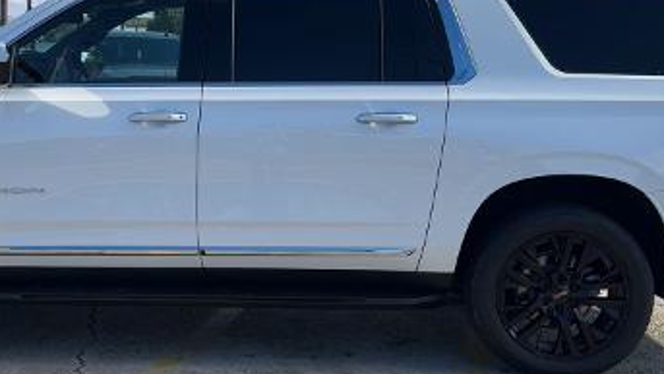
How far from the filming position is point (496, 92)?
4793 mm

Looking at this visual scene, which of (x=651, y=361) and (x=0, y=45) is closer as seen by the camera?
(x=0, y=45)

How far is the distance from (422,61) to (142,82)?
1302 mm

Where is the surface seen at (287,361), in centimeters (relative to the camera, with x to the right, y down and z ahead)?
(-22, 87, 520)

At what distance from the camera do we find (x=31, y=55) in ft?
15.6

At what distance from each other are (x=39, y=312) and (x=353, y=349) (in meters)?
1.86

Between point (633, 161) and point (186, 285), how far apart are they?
2112 millimetres

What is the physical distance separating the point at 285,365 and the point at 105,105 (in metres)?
1.56

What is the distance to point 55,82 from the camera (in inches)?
187

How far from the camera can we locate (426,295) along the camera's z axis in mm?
4897

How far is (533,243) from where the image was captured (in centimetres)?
488

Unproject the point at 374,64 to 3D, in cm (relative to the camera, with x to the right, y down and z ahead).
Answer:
(19, -56, 483)

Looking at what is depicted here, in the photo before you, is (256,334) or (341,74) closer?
(341,74)

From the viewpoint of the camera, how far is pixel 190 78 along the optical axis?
4.78 metres

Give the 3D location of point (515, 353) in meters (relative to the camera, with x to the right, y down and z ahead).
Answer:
(0.85, 0.78, 4.96)

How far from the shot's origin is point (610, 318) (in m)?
4.99

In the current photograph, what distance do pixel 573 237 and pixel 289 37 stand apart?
160 centimetres

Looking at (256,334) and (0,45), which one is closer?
(0,45)

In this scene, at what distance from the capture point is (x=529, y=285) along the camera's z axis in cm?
495

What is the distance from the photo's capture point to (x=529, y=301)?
16.3ft

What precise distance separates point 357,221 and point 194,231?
0.74 meters
